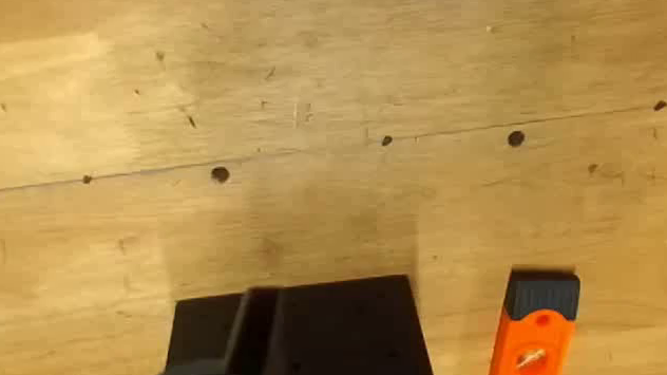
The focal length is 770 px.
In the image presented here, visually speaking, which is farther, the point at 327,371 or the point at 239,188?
the point at 239,188

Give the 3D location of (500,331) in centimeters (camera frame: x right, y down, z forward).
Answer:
(10.3, 8.9, 47.3)

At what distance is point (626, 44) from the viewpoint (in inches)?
15.55

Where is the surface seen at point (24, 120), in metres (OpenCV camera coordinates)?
(-0.155, -0.033, 0.393)

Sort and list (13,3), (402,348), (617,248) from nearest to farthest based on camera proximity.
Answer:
(13,3), (402,348), (617,248)

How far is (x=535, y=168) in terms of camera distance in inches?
16.78

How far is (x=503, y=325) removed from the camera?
0.469m

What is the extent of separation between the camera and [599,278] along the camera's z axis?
465 mm

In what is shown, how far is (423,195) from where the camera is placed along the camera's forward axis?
42.9cm

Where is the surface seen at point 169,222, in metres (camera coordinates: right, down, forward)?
(-0.090, 0.019, 0.427)

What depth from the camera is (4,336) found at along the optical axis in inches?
17.97

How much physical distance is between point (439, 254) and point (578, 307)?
9.0cm

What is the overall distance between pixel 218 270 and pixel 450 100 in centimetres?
16.2

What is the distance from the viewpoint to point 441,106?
404 millimetres

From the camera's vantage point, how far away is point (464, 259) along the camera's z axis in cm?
45.2

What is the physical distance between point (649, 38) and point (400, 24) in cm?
12.9

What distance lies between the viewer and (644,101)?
411 mm

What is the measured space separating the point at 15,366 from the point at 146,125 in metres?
0.183

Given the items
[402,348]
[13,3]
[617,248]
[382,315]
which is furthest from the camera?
[617,248]

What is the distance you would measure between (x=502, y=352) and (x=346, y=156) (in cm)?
16.2

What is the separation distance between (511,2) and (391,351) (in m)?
0.185

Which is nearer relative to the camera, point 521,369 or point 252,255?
point 252,255

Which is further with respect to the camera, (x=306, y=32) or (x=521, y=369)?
(x=521, y=369)
